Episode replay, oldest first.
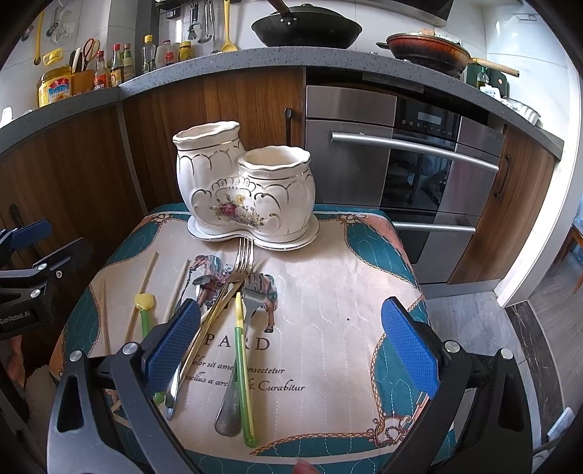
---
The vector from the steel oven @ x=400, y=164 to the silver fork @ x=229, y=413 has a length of 56.9 centimeters.
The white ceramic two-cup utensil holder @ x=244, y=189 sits 23.7 centimeters from the camera.
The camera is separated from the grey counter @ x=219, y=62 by 33.2 centimeters.
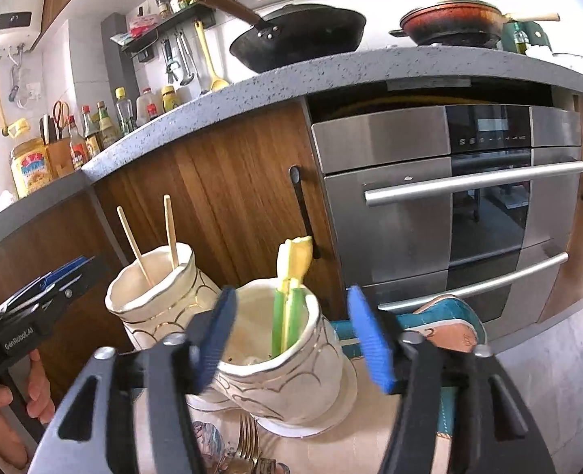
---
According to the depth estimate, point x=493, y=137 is 27.5 centimeters from the camera.
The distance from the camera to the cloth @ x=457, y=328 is 20.9 centimeters.
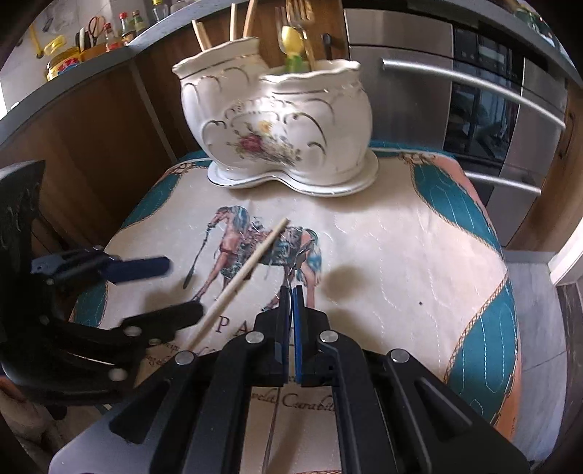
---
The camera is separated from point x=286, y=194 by 22.1 centimeters.
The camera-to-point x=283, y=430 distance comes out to 9.4 centimeters.
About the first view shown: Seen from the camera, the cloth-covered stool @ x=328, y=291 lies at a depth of 23.8 centimeters.
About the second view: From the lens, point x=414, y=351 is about 7.1 centimeters away.
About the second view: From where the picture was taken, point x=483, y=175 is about 27.3 centimeters away.
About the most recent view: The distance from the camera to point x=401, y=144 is 24.9 centimeters.
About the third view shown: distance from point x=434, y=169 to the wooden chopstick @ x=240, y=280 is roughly 23.5 centimeters
